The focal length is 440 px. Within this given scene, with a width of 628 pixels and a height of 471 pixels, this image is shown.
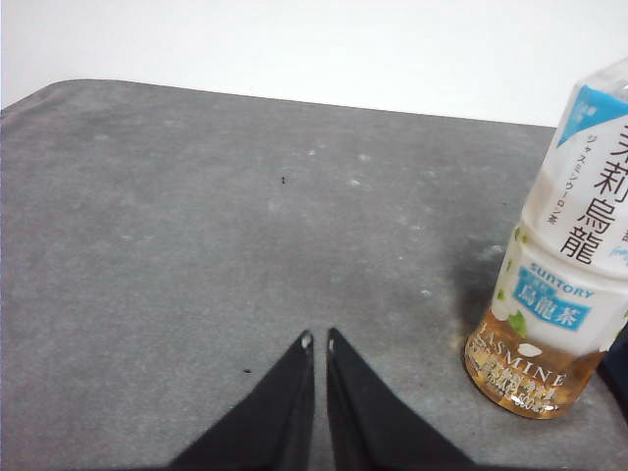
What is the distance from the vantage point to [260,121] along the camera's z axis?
60.5cm

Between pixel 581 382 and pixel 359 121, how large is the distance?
0.488m

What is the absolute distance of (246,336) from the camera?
0.280m

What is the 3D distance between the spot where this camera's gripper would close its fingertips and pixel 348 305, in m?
0.192

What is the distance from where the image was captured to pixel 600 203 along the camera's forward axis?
0.185 m

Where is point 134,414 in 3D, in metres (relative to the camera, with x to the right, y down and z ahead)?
(-0.095, 0.091, 0.228)

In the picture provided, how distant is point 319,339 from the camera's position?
285 mm

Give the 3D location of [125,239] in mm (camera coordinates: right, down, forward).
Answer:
(-153, 3, 348)

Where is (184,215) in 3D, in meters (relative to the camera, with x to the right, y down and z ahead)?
(-0.119, -0.018, 0.387)

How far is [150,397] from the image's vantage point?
9.33 inches

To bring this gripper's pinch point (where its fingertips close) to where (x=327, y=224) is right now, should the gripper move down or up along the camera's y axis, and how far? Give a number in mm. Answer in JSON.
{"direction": "up", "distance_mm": 41}

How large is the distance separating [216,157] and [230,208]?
4.41 inches

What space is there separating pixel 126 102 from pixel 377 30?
0.361 m

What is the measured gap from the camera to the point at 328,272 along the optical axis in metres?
0.343

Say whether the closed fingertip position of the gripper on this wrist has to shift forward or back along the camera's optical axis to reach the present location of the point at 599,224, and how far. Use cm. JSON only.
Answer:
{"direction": "forward", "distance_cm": 6.5}

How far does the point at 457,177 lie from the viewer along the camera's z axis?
517 millimetres

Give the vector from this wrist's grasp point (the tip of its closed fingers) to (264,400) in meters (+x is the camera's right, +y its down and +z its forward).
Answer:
(-0.012, 0.001, -0.039)

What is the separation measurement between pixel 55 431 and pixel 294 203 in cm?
26.5

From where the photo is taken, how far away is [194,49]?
64.3 centimetres

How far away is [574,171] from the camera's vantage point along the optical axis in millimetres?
187

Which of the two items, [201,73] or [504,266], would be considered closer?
[504,266]

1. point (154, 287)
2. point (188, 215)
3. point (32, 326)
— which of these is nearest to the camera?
point (32, 326)

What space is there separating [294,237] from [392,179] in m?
0.169

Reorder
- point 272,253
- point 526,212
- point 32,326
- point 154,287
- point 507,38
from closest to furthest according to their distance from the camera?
point 526,212, point 32,326, point 154,287, point 272,253, point 507,38

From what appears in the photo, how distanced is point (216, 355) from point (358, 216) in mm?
203

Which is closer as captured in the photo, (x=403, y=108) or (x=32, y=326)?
(x=32, y=326)

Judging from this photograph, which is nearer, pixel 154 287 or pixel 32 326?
pixel 32 326
